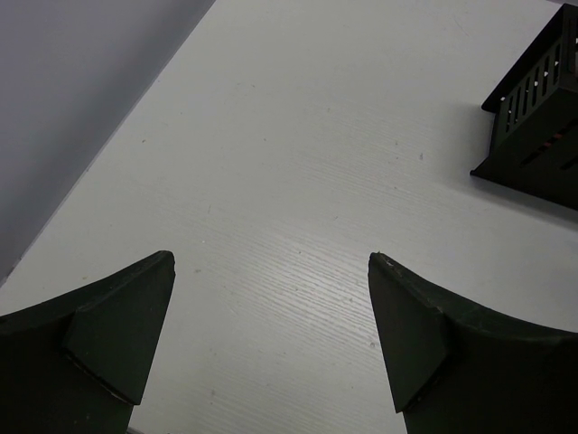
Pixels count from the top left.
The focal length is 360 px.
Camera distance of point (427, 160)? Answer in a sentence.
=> That's 39.0 cm.
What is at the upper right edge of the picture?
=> A black object with slotted sides
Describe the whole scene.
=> The camera looks down at a mostly empty white surface with small dark specks on it. Two dark gripper fingers reach in from the bottom corners, and a black slotted object is partly visible at the upper right. A plain grey area fills the upper left corner.
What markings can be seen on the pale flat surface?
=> It has small dark specks scattered across it and faint fine lines.
